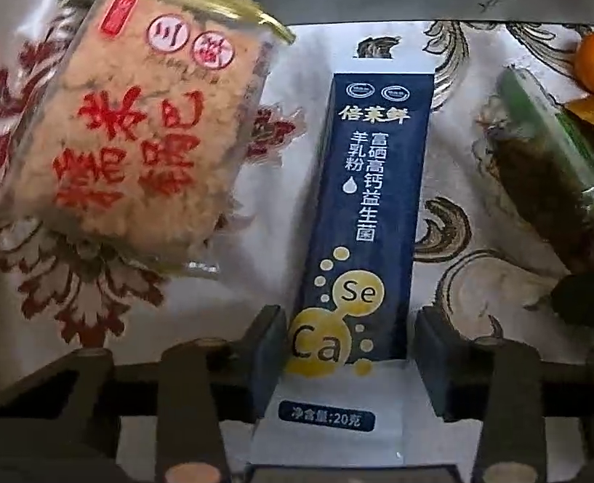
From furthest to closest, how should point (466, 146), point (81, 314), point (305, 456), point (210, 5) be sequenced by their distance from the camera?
point (466, 146) > point (210, 5) > point (81, 314) > point (305, 456)

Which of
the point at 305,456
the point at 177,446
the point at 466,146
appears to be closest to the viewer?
the point at 177,446

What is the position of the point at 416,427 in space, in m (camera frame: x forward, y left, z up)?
(0.153, -0.035, -0.057)

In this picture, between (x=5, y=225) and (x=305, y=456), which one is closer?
(x=305, y=456)

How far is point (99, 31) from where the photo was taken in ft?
0.594

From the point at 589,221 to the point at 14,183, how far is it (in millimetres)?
210

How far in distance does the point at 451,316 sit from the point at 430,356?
0.189 feet

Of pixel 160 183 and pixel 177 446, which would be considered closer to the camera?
pixel 177 446

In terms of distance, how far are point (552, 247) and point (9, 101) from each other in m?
0.234

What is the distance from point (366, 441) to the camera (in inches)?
5.88

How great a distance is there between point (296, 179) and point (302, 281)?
0.051 m

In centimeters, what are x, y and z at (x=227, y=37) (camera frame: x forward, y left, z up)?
(19.6, 2.8, 7.8)

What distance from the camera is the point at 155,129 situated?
7.22 inches

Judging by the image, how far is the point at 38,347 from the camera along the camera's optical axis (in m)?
0.166

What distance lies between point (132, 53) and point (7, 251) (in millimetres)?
86

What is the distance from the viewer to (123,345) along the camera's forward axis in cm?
17.0

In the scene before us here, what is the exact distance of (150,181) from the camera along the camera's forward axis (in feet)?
0.587

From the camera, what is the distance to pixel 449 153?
22.2 centimetres

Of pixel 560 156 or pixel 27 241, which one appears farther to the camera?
pixel 560 156

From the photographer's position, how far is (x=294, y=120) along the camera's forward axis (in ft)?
0.714

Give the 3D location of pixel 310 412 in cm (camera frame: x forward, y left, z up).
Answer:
(15.1, -0.3, -5.0)

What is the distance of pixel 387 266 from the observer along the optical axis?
165 mm

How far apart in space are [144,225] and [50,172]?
0.039 metres
